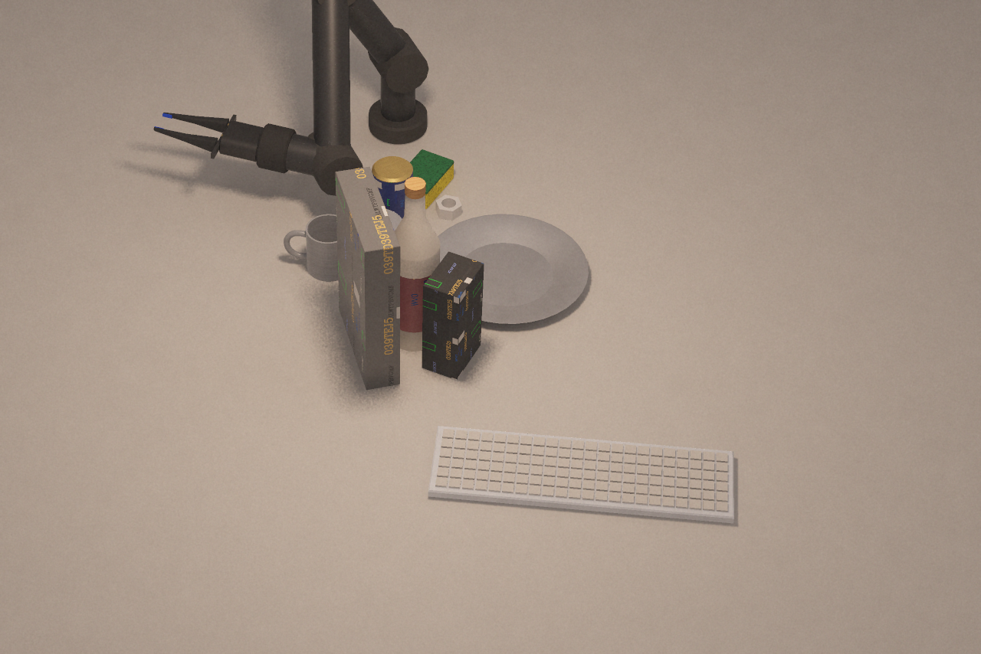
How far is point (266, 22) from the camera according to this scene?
11.698ft

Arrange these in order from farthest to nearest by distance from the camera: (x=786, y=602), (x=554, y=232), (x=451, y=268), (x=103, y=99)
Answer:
1. (x=103, y=99)
2. (x=554, y=232)
3. (x=451, y=268)
4. (x=786, y=602)

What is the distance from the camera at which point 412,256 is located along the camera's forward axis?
110.82 inches

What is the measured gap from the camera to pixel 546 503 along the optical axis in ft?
8.915

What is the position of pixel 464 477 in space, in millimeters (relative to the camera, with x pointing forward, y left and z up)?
(2738, 37, -215)

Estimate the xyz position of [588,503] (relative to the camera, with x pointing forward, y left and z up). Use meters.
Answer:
(2.714, -0.139, -0.250)

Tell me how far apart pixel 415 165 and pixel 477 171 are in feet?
0.386

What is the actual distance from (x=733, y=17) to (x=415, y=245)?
1.105 meters

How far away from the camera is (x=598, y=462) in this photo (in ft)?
9.081

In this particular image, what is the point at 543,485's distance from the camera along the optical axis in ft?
8.972

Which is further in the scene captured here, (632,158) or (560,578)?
(632,158)

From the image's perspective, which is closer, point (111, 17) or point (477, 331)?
point (477, 331)

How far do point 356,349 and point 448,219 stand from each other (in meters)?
0.368

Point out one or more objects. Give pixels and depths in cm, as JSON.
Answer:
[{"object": "box", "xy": [452, 315], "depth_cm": 281.4}, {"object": "mug", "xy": [318, 247], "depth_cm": 300.7}]

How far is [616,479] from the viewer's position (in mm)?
2745

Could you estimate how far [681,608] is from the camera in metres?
2.601

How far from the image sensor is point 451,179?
127.62 inches

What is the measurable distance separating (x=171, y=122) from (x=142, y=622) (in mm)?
1087
